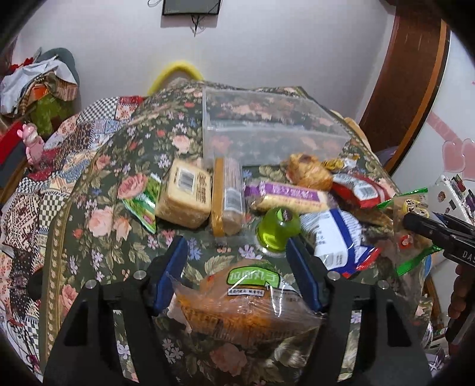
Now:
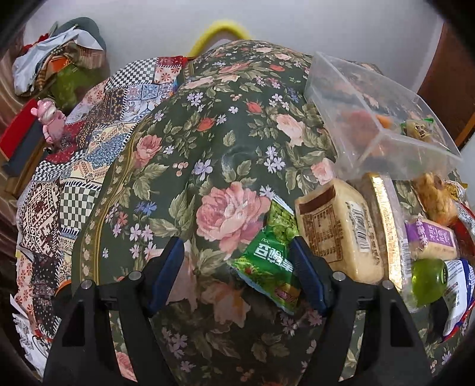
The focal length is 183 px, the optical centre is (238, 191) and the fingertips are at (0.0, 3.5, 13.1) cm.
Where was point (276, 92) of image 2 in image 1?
[180, 122]
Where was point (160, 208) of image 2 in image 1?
[103, 192]
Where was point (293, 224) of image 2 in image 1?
[158, 186]
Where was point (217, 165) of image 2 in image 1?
[133, 165]
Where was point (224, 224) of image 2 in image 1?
[129, 192]
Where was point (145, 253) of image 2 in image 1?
[91, 212]
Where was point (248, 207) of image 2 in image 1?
[143, 183]
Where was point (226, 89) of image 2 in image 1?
[148, 124]
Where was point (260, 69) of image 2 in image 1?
[176, 107]
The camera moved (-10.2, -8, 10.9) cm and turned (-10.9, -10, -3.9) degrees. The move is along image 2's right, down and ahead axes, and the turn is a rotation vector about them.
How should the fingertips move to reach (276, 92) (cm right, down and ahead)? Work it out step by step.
Same point in image 1: (180, 122)
Lens distortion: too large to triangulate
Depth by eye ≈ 22.1 cm
Right of the camera ≈ 5.3 cm
Down from the camera ≈ -13.7 cm
From the fingertips = (right, down, depth) - fingertips = (5.3, -13.7, 22.1) - (0.0, 3.5, 13.1) = (5.3, -17.2, 9.0) cm
Between the fingers? no
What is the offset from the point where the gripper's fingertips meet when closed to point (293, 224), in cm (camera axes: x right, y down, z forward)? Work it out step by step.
Same point in image 1: (158, 186)
Lens distortion: too large to triangulate
Depth by eye ≈ 12.5 cm
Right of the camera ≈ 3.9 cm
Down from the camera ≈ 2.3 cm
From the fingertips = (right, down, depth) - fingertips = (3.9, 2.3, 12.5) - (0.0, 3.5, 13.1) = (3.9, -1.2, -0.6) cm
Between the fingers? maybe
